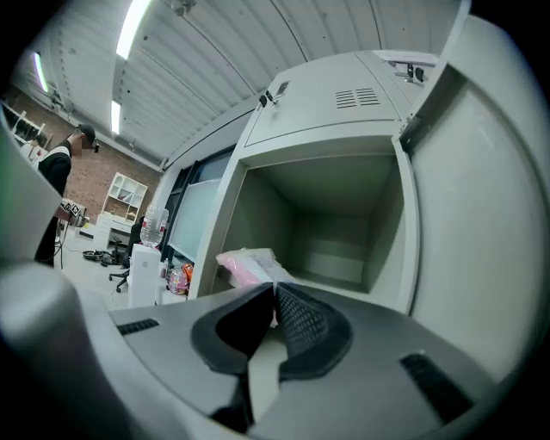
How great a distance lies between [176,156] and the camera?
2.55m

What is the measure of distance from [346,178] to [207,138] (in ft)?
7.81

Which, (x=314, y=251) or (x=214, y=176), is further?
(x=214, y=176)

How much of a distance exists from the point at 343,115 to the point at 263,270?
0.23 meters

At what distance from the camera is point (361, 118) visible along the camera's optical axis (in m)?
0.13

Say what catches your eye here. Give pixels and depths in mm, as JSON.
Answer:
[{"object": "packet", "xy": [247, 263], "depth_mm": 142}]

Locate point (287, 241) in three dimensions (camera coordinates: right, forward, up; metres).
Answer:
(0.046, 0.492, -0.082)

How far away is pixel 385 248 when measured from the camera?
0.644 ft

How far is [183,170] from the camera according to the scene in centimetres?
295.7

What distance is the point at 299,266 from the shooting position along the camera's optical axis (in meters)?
0.51

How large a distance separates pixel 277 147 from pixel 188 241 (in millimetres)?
2071

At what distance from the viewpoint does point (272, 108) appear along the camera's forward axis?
0.788 feet

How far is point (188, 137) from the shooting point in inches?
83.50

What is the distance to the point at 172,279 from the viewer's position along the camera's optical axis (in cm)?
119.0

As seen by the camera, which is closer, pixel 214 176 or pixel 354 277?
pixel 354 277

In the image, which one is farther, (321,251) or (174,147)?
(174,147)

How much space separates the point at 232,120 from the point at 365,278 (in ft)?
6.71

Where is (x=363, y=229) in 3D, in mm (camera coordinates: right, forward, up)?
(330, 429, -36)
